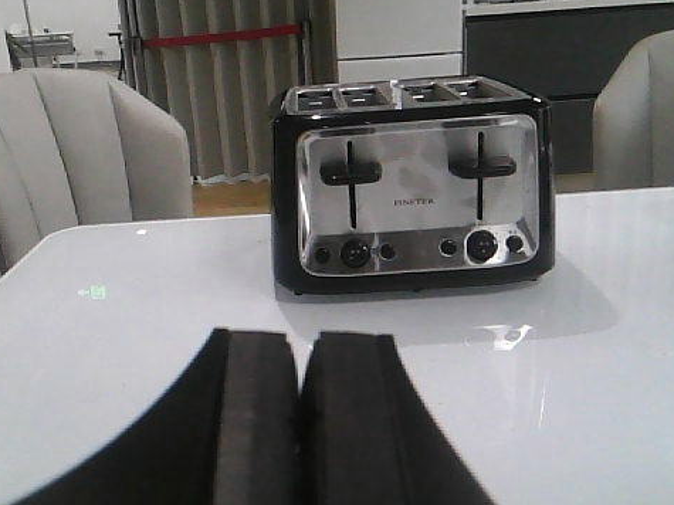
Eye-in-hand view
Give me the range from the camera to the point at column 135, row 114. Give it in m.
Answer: approximately 1.605 meters
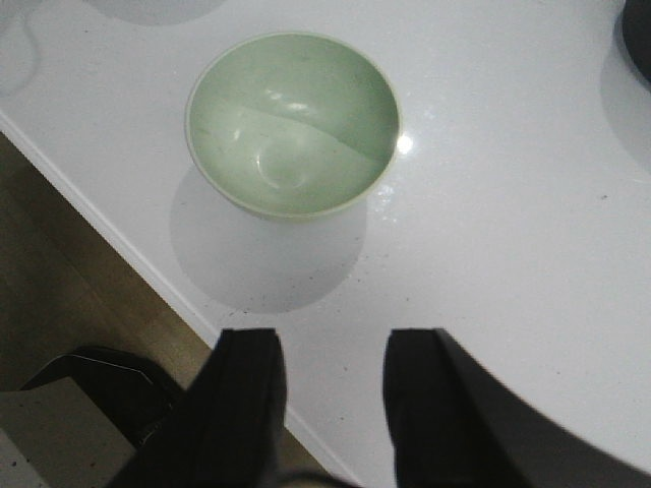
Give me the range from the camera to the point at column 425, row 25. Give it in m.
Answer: approximately 0.419 meters
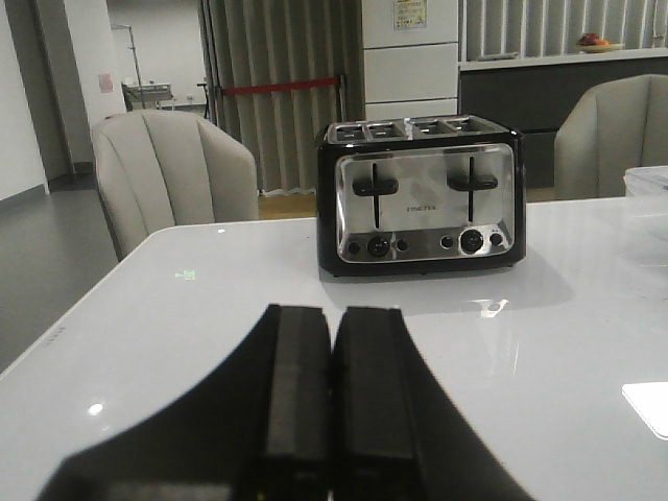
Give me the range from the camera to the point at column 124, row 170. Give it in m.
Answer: approximately 1.480 meters
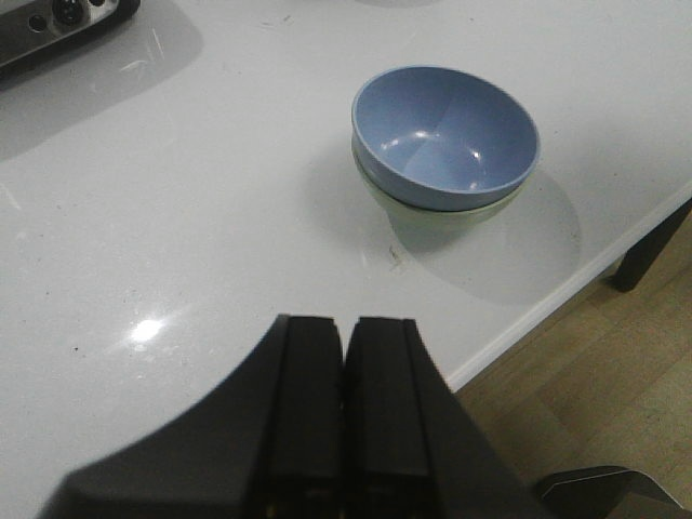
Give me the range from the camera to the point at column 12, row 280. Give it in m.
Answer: approximately 0.406 meters
